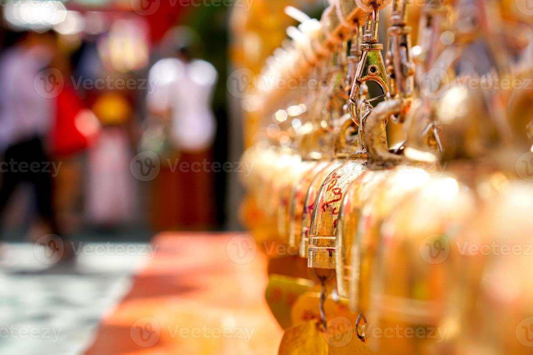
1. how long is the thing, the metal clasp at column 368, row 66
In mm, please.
76 mm
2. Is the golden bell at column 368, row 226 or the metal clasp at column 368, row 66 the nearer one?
The golden bell
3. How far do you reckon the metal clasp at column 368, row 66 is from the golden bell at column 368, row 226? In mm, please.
156 mm
